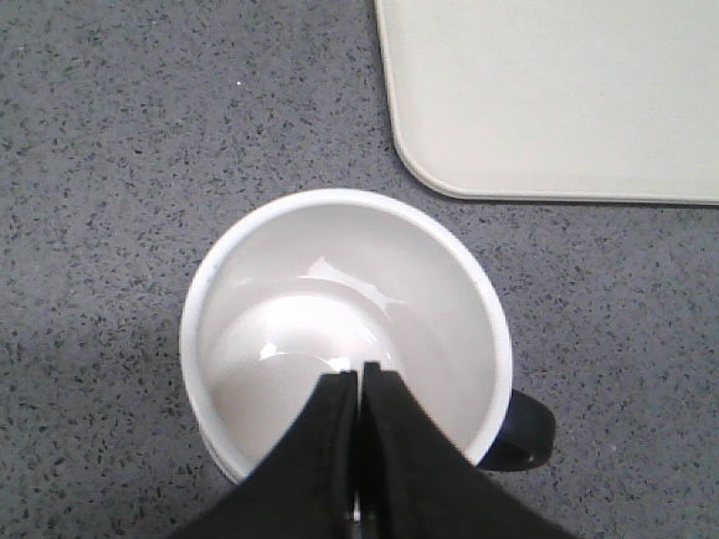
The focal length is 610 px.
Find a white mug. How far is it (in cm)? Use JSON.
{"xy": [319, 278], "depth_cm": 22.3}
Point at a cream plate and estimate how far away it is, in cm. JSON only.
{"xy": [583, 99], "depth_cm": 34.2}
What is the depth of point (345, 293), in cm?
23.1
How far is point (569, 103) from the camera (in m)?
0.338
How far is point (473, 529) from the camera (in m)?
0.065
